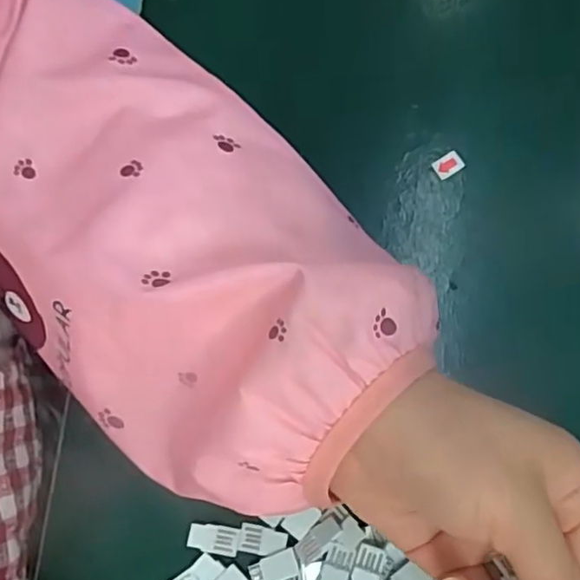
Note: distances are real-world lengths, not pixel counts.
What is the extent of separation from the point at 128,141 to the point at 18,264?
0.181ft

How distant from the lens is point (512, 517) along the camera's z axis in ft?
0.590

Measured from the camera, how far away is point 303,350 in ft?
0.605

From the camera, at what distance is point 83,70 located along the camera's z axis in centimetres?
23.8

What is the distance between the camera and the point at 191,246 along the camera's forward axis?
20.9cm

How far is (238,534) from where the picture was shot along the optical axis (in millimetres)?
258

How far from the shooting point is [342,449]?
7.57 inches

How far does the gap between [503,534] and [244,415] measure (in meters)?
0.089

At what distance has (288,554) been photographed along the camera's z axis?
25.0cm

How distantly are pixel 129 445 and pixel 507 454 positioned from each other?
0.458ft

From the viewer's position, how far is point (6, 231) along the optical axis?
225 millimetres

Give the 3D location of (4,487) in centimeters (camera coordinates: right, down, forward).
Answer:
(-10.5, 7.5, 24.0)

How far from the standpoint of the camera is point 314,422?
0.624 ft

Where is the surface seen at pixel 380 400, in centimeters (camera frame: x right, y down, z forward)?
(2.9, 3.5, 18.9)

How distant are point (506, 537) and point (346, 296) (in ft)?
0.296

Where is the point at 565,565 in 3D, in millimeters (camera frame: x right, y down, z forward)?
(90, 90, 185)

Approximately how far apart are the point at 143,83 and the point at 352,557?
19.6 centimetres
